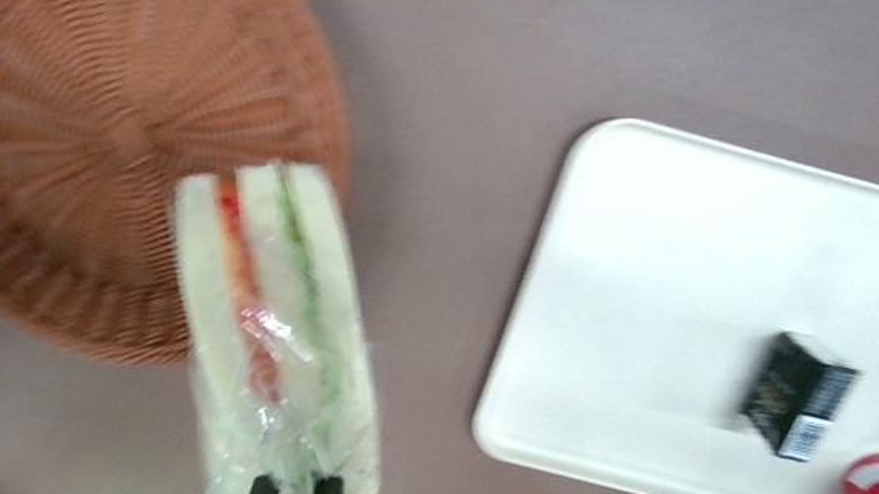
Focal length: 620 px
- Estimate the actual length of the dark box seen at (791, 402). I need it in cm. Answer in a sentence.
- The longest measurement of the dark box seen at (791, 402) is around 7.5 centimetres.
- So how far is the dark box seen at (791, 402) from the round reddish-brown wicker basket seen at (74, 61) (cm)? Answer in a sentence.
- The segment joining the dark box seen at (791, 402) and the round reddish-brown wicker basket seen at (74, 61) has a length of 52.5 centimetres.
